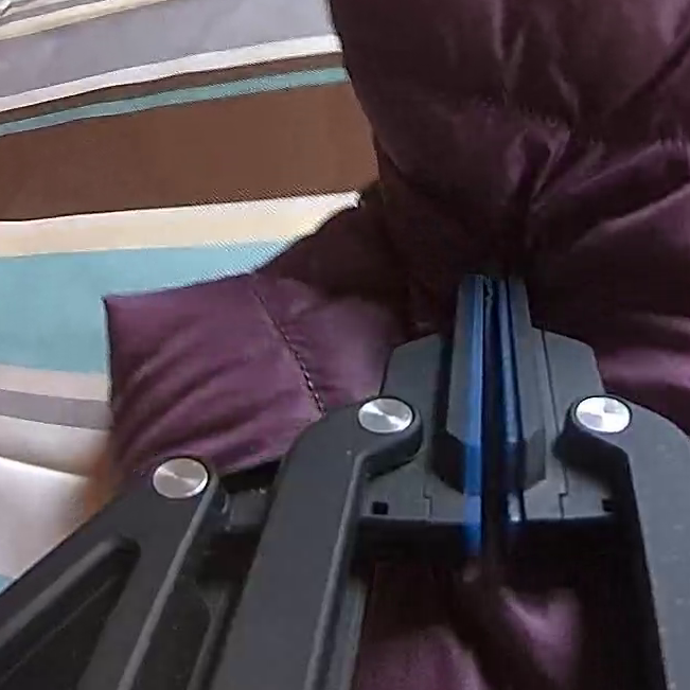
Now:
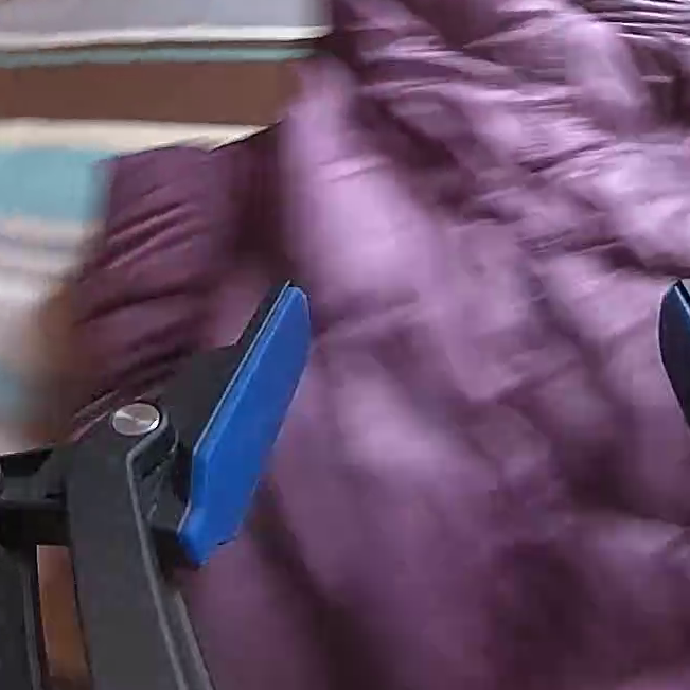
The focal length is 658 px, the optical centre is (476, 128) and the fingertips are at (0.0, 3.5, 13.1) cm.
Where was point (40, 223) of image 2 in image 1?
[43, 373]
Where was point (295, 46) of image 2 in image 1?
[334, 62]
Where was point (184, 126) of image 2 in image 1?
[210, 212]
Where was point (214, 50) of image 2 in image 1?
[235, 82]
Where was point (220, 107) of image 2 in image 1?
[255, 171]
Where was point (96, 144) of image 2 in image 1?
[102, 247]
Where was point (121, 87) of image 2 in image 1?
[126, 152]
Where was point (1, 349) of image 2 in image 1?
[21, 551]
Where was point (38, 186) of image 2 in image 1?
[36, 315]
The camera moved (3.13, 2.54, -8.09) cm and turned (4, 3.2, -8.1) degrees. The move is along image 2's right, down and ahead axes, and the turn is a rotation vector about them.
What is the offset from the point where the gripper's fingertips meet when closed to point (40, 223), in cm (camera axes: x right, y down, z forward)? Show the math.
Match in image 1: (43, 373)
Lens distortion: too large to triangulate
Estimated depth ≈ 23.0 cm
Right of the camera ≈ -18.3 cm
Down from the camera ≈ 4.0 cm
Offset = (right, down, depth) − fingertips = (-18.3, 4.0, 23.0) − (0.0, 3.5, 13.1) = (-18.3, 0.5, 9.9) cm
If I closed now, would that point be between the fingertips? no
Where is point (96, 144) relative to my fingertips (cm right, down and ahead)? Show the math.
Match in image 1: (102, 247)
Lens distortion: large, but it mostly cancels out here
Without the rotation = (102, 247) rotated by (-4, -3.2, 8.1) degrees = (29, 240)
Disparity in y = 240 − 144 = 96 px
Pixels from centre = 240 − 128 = 112 px
Depth = (focal length × move down − pixels from centre × move ahead) / disparity = (658 × 2.54 − 112 × (-8.09)) / 96 = (1671.32 − (-906.08)) / 96 = 2577.4 / 96 = 26.8 cm
Right of the camera ≈ -17.6 cm
Down from the camera ≈ 0.8 cm
Offset = (right, down, depth) − fingertips = (-17.6, 0.8, 26.8) − (0.0, 3.5, 13.1) = (-17.6, -2.7, 13.7) cm
If I closed now, would that point be between the fingertips? no
